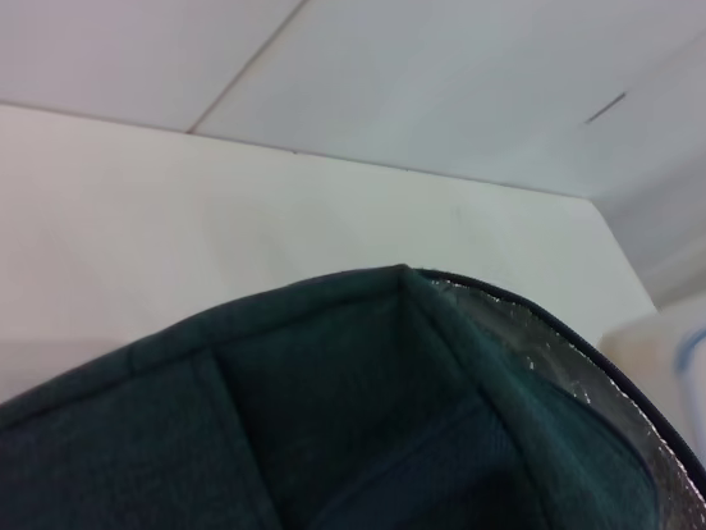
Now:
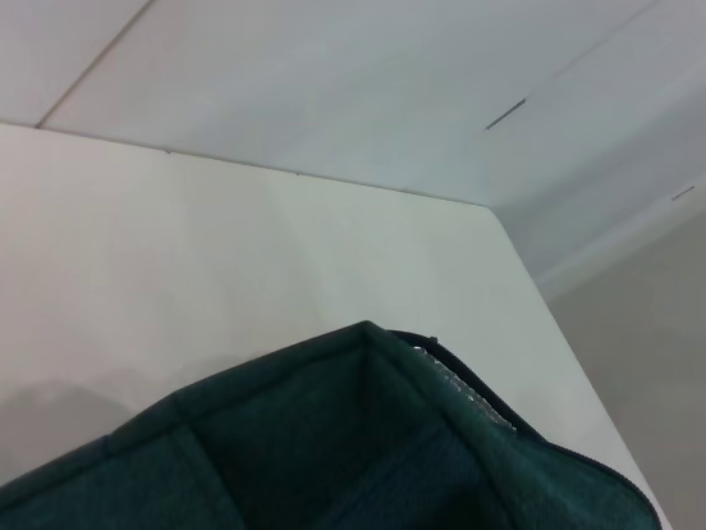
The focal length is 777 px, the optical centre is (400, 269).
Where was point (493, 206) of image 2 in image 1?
[593, 199]
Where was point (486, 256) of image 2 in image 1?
[587, 247]
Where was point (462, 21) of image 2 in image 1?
[559, 23]
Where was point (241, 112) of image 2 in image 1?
[357, 114]
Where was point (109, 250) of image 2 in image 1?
[248, 237]
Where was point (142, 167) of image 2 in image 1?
[273, 165]
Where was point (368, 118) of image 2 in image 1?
[472, 116]
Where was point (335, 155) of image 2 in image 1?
[441, 152]
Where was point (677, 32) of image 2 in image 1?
out of view
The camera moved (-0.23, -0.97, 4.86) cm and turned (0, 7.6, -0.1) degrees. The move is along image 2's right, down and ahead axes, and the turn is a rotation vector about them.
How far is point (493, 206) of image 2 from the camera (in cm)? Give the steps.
Same point in image 1: (593, 199)
Lens distortion: small
With the camera's turn undone = (593, 199) rotated by (0, -7.6, 0.1) degrees = (487, 201)
Shift in x = 487 - 493 = -6 px, too small to triangulate
Estimated depth: about 92.5 cm
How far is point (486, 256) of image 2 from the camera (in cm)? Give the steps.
Same point in image 1: (587, 247)
Lens distortion: small
With the camera's turn undone = (587, 247) rotated by (0, -7.6, 0.1) degrees = (481, 248)
Shift in y = 248 - 256 = -8 px, too small to triangulate
Estimated depth: about 83.9 cm
